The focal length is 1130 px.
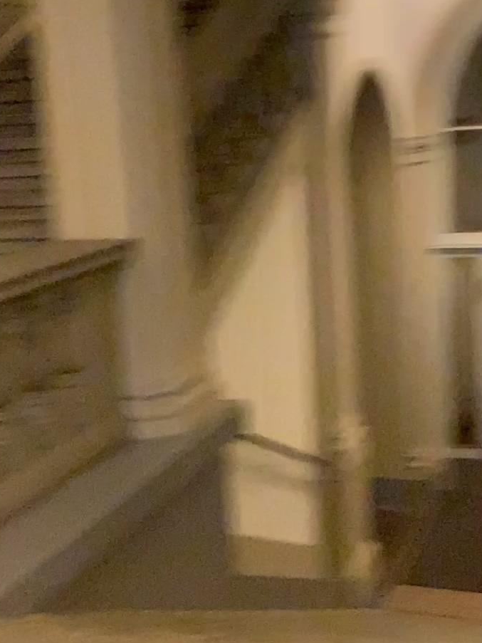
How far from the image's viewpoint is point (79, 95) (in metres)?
4.74

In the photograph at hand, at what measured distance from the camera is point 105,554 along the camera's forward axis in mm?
4524

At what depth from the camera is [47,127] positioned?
478 centimetres

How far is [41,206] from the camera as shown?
4.86 meters

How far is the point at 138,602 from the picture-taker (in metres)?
4.17
